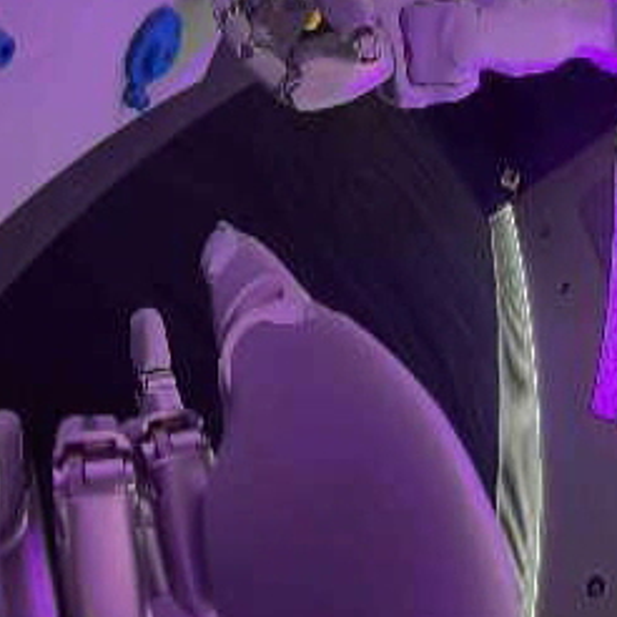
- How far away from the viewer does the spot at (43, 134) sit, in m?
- Roughly 0.189 m
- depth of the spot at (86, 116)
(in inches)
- Roughly 9.0 in
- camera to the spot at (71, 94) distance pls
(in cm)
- Roughly 19.3 cm
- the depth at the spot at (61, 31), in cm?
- Roughly 14.7 cm
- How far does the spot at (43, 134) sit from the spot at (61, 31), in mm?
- Roughly 70 mm
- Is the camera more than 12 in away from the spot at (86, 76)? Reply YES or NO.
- NO
